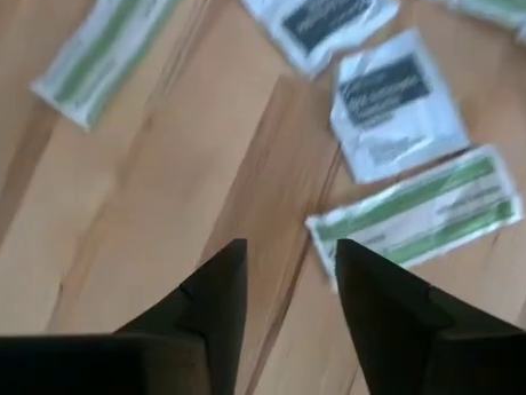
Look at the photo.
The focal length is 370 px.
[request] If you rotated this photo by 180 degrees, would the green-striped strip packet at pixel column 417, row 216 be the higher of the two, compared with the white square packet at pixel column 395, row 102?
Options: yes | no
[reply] yes
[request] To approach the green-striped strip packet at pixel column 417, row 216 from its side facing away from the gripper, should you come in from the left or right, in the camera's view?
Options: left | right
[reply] right
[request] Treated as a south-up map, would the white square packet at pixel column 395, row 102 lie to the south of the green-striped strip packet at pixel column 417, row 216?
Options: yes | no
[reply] yes
